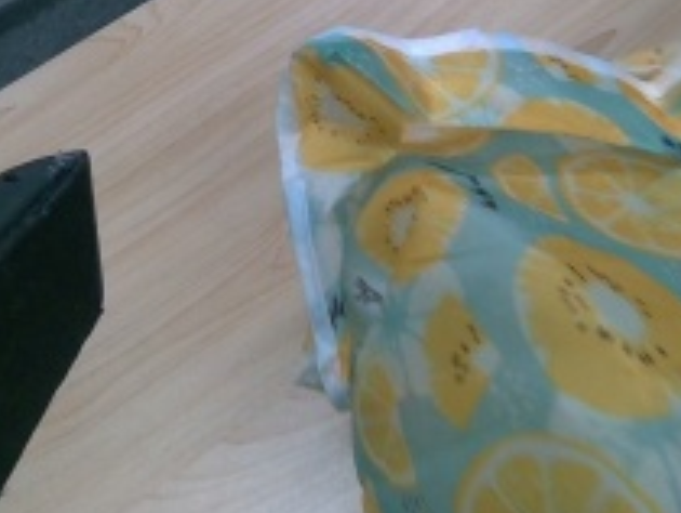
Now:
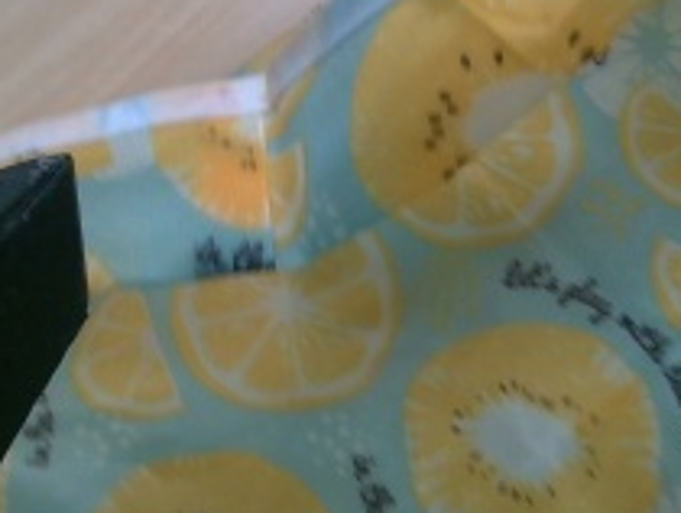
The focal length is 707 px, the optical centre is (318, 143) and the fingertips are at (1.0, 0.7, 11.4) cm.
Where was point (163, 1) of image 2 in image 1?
[394, 2]
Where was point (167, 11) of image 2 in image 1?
[397, 12]
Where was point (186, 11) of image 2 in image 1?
[416, 14]
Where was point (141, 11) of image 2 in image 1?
[370, 7]
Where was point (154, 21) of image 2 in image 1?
[383, 18]
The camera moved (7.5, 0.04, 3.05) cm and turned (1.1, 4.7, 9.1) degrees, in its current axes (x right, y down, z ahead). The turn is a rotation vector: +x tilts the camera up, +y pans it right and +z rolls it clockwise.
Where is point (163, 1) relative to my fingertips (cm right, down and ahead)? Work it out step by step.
Match in image 1: (394, 2)
Lens distortion: small
With the camera's turn undone = (394, 2) rotated by (-1.1, -4.7, -9.1) degrees = (314, 11)
Parallax in x = 314 - 163 = 151 px
Pixels from centre = 314 - 318 = -4 px
Depth = (focal length × move right - pixels from centre × move ahead) / parallax = (707 × 7.5 - (-4) × 3.05) / 151 = (5302.5 - (-12.2)) / 151 = 5314.7 / 151 = 35.2 cm
Right of the camera = (x - centre x) × depth / focal length = (163 - 318) × 35.2 / 707 = -7.7 cm
Down from the camera = (y - centre y) × depth / focal length = (1 - 143) × 35.2 / 707 = -7.1 cm
From the fingertips = (right, down, depth) - fingertips = (-7.7, -7.1, 35.2) - (1.0, 0.7, 11.4) = (-8.7, -7.8, 23.8) cm
Is that point where the fingertips would close? no
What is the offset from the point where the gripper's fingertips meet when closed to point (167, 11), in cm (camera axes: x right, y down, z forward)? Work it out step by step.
Match in image 1: (397, 12)
Lens distortion: small
With the camera's turn undone = (397, 12) rotated by (-1.1, -4.7, -9.1) degrees = (318, 20)
Parallax in x = 318 - 167 = 151 px
Pixels from centre = 318 - 318 = 0 px
Depth = (focal length × move right - pixels from centre × move ahead) / parallax = (707 × 7.5 - 0 × 3.05) / 151 = (5302.5 - 0) / 151 = 5302.5 / 151 = 35.1 cm
Right of the camera = (x - centre x) × depth / focal length = (167 - 318) × 35.1 / 707 = -7.5 cm
Down from the camera = (y - centre y) × depth / focal length = (11 - 143) × 35.1 / 707 = -6.6 cm
From the fingertips = (right, down, depth) - fingertips = (-7.5, -6.6, 35.1) - (1.0, 0.7, 11.4) = (-8.5, -7.3, 23.7) cm
Is that point where the fingertips would close? no
